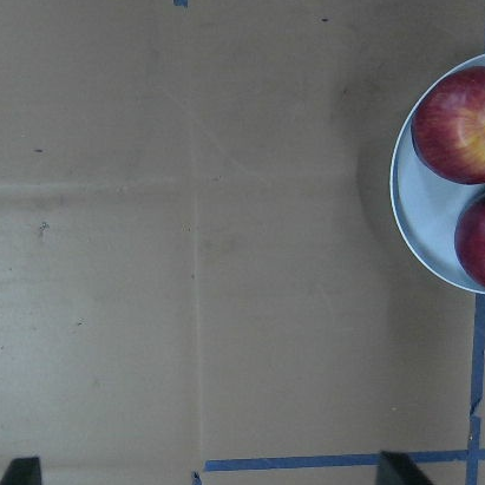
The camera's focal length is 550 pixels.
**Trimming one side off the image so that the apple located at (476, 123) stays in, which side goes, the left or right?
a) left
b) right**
a

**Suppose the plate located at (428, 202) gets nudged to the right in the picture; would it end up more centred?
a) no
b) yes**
a

